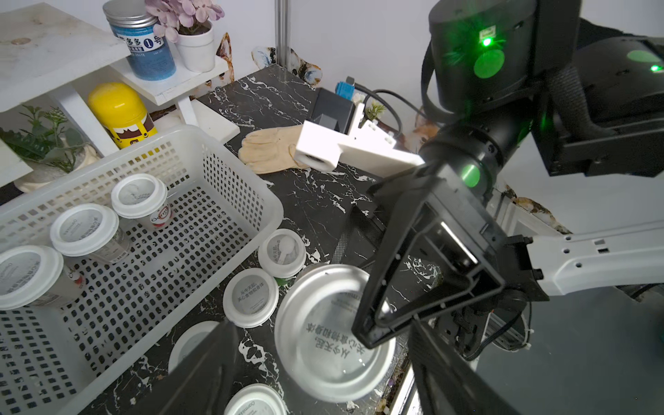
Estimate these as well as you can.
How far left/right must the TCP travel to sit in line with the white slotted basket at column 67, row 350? My estimate is 33.3 cm left.
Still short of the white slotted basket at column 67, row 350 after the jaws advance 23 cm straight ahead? no
